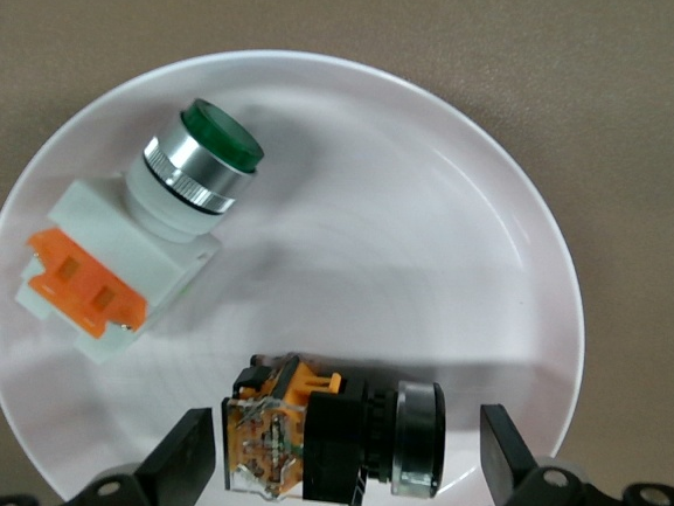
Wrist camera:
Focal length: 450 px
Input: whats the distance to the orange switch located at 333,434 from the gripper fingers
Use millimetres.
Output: 31 millimetres
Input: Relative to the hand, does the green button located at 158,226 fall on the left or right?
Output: left
